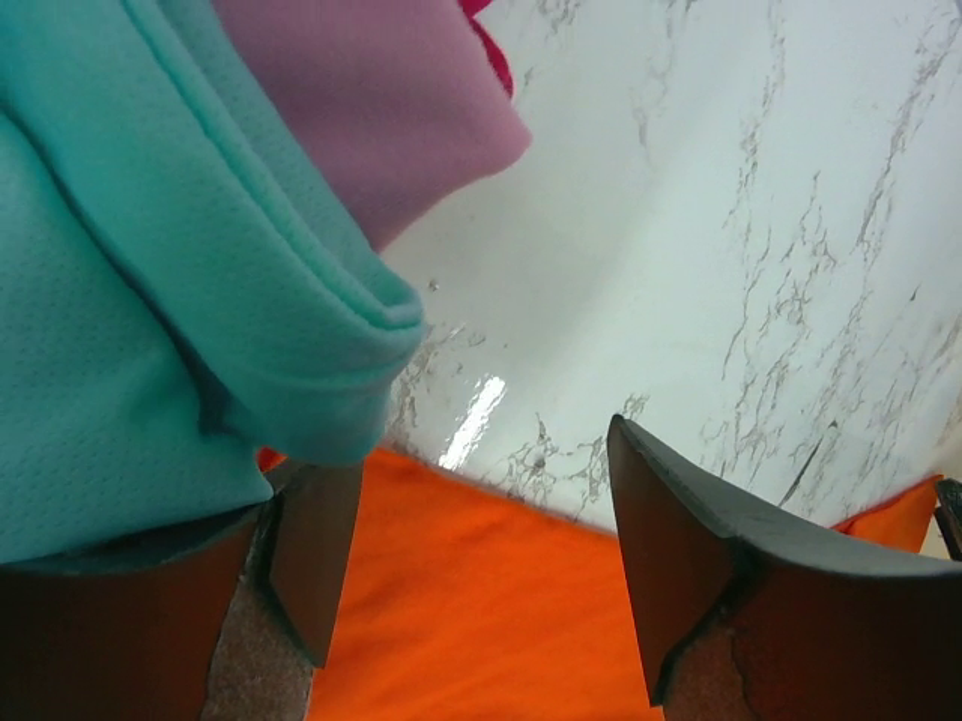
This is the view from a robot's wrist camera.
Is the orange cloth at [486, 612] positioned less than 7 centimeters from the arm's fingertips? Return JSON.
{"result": false}
